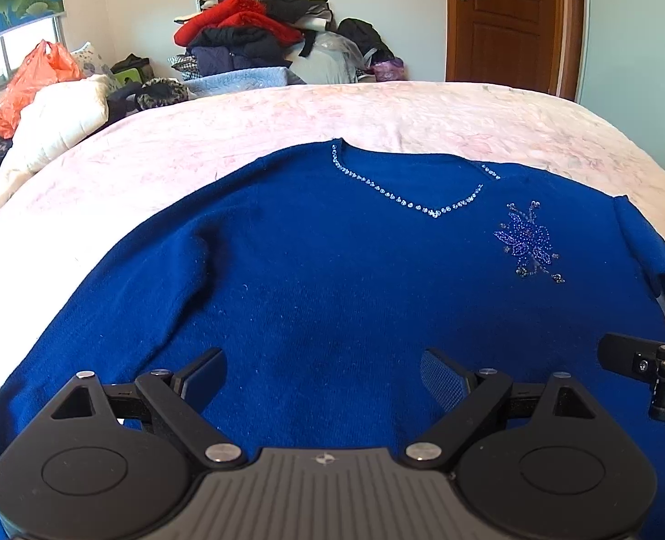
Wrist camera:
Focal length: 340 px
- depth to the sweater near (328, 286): 25.6 centimeters
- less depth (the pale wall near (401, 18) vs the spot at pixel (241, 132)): the spot at pixel (241, 132)
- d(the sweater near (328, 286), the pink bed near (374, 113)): 36.6 centimeters
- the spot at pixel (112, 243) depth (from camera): 32.4 centimeters
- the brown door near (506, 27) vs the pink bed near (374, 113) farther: the brown door
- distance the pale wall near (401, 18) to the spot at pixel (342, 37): 60.1 centimeters
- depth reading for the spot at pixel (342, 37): 160.5 centimeters
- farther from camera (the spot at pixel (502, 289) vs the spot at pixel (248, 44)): the spot at pixel (248, 44)
